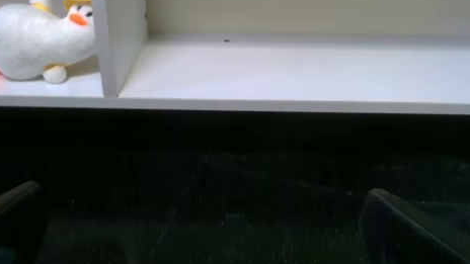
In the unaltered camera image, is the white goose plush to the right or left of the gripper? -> left
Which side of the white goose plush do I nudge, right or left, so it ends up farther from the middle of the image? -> right
